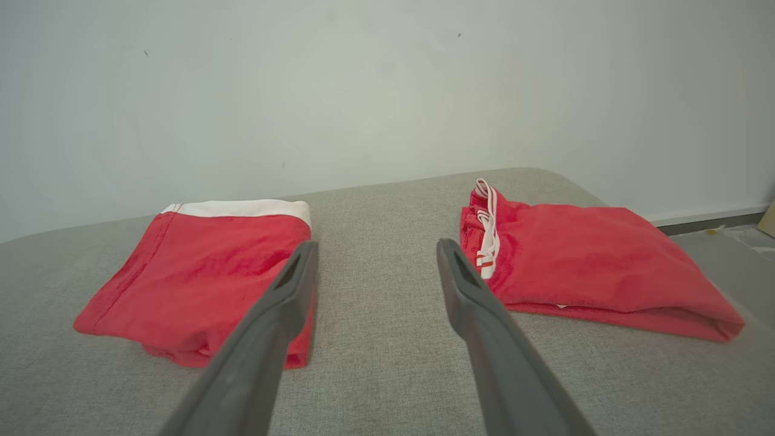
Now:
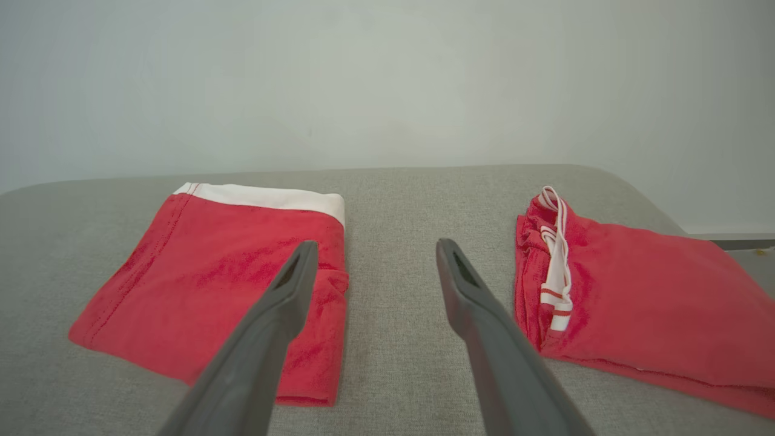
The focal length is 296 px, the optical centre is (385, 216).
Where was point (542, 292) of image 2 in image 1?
[478, 257]
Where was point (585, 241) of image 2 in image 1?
[515, 218]
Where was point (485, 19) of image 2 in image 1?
[424, 55]
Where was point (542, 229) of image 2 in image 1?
[478, 212]
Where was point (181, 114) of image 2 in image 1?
[162, 159]
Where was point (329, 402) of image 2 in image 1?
[303, 364]
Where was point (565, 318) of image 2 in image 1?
[492, 272]
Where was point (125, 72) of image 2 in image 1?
[109, 126]
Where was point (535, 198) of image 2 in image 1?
[473, 191]
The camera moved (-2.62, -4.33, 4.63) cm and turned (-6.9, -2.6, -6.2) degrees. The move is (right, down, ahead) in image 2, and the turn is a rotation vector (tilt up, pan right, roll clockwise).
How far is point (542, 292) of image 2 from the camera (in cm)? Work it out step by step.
Same point in image 1: (478, 257)
Lens distortion: small
Without the rotation = (478, 257) rotated by (6.9, 2.6, 6.2) degrees = (489, 232)
Parallax in y = 232 - 292 = -60 px
Pixels from centre = 232 - 216 = 16 px
Depth = (focal length * move down - pixels from centre * move ahead) / parallax = (296 * (-4.33) - 16 * 4.63) / (-60) = (-1281.68 - 74.08) / (-60) = -1355.76 / (-60) = 22.6 cm
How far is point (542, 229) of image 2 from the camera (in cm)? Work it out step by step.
Same point in image 1: (478, 212)
Lens distortion: small
Without the rotation = (478, 212) rotated by (6.9, 2.6, 6.2) degrees = (496, 187)
Parallax in x = 496 - 542 = -46 px
Pixels from centre = 496 - 385 = 111 px
Depth = (focal length * move right - pixels from centre * move ahead) / parallax = (296 * (-2.62) - 111 * 4.63) / (-46) = (-775.52 - 513.93) / (-46) = -1289.45 / (-46) = 28.0 cm
